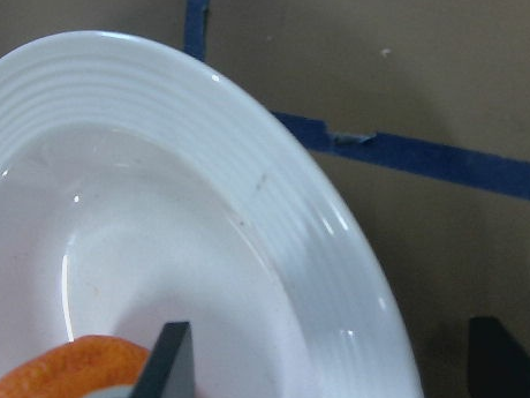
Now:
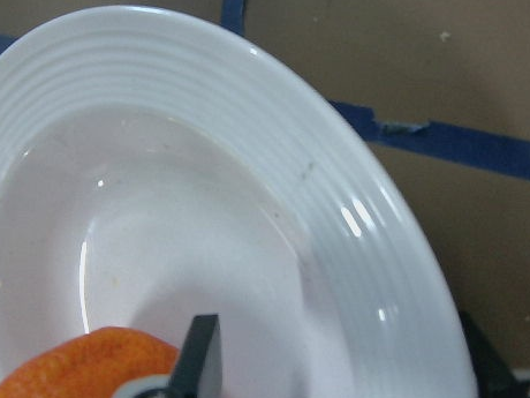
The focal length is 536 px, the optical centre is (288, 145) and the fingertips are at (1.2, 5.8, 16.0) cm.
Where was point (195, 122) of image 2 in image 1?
[160, 140]
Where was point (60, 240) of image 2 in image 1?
[42, 253]
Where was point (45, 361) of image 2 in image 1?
[27, 370]
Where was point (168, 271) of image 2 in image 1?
[146, 280]
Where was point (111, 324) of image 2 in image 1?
[92, 332]
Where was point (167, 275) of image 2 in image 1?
[145, 283]
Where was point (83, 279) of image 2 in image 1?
[66, 290]
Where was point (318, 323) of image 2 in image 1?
[285, 324]
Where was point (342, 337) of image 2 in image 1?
[302, 337]
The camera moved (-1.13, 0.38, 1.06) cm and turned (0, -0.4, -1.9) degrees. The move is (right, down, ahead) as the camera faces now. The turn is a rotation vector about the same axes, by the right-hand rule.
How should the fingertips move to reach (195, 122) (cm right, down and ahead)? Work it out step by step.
Same point in image 1: (160, 140)
Lens distortion: small
Without the rotation = (160, 140) rotated by (0, 0.4, 1.9) degrees = (164, 136)
Parallax in x = 164 - 195 = -31 px
Pixels from centre = 164 - 288 = -124 px
Depth = (focal length × move right - pixels from centre × move ahead) / parallax = (536 × (-1.13) - (-124) × 1.06) / (-31) = (-605.68 - (-131.44)) / (-31) = -474.24 / (-31) = 15.3 cm
Right of the camera = (x - centre x) × depth / focal length = (195 - 288) × 15.3 / 536 = -2.7 cm
Down from the camera = (y - centre y) × depth / focal length = (122 - 145) × 15.3 / 536 = -0.7 cm
Offset = (right, down, depth) - fingertips = (-2.7, -0.7, 15.3) - (1.2, 5.8, 16.0) = (-3.9, -6.5, -0.7) cm
Would the fingertips close on that exact spot? no
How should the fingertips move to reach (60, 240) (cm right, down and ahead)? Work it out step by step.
Same point in image 1: (42, 253)
Lens distortion: small
Without the rotation = (42, 253) rotated by (0, 0.4, 1.9) degrees = (43, 245)
Parallax in x = 43 - 60 = -17 px
Pixels from centre = 43 - 288 = -245 px
Depth = (focal length × move right - pixels from centre × move ahead) / parallax = (536 × (-1.13) - (-245) × 1.06) / (-17) = (-605.68 - (-259.7)) / (-17) = -345.98 / (-17) = 20.4 cm
Right of the camera = (x - centre x) × depth / focal length = (60 - 288) × 20.4 / 536 = -8.7 cm
Down from the camera = (y - centre y) × depth / focal length = (240 - 145) × 20.4 / 536 = 3.6 cm
Offset = (right, down, depth) - fingertips = (-8.7, 3.6, 20.4) - (1.2, 5.8, 16.0) = (-9.9, -2.2, 4.4) cm
Would the fingertips close on that exact spot? no
